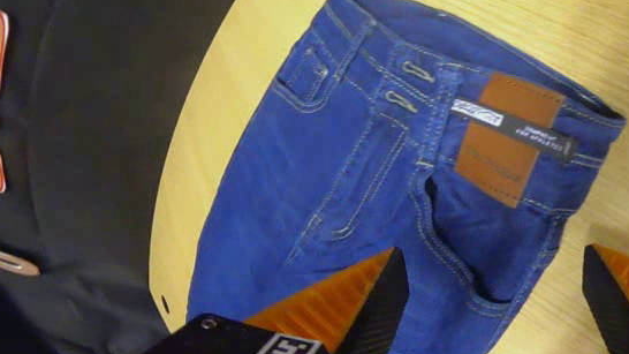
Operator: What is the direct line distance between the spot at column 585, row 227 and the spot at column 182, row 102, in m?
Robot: 0.658
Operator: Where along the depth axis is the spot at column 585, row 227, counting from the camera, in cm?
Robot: 14.8
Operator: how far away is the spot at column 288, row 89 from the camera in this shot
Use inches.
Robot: 13.6
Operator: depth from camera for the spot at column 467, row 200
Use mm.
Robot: 181
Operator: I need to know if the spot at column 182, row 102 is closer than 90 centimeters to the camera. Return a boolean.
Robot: True
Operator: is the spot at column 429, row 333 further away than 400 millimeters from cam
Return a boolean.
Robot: False
